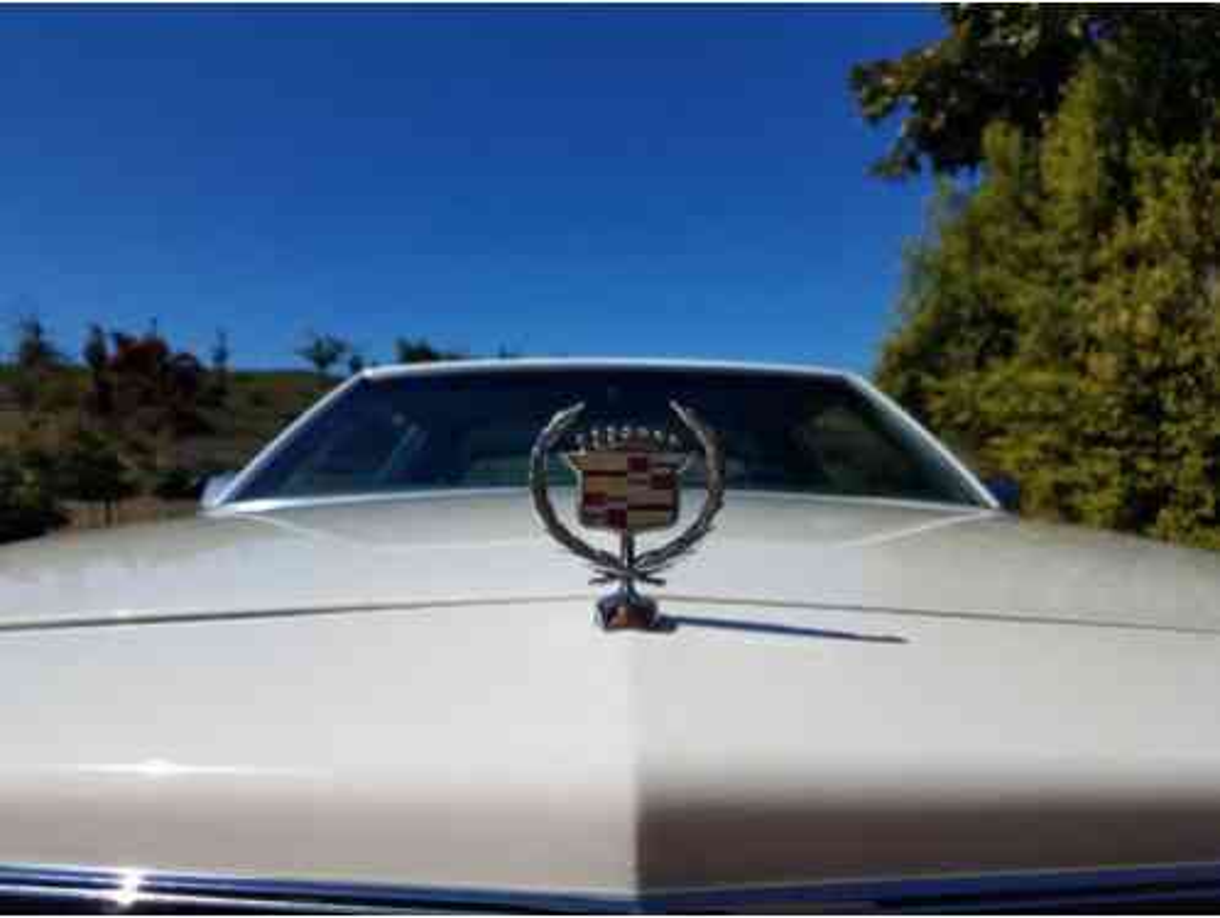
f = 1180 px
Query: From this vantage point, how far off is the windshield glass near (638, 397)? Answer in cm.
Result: 237.2
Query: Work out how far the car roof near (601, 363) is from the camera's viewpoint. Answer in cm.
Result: 246.4
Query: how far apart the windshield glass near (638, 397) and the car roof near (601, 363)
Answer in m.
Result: 0.141
